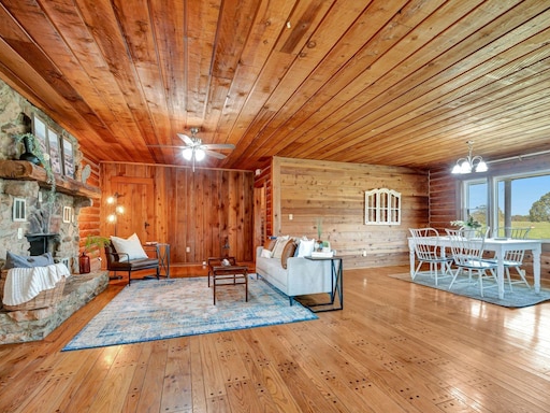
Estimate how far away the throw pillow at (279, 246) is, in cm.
511.3
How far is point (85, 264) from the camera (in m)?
4.914
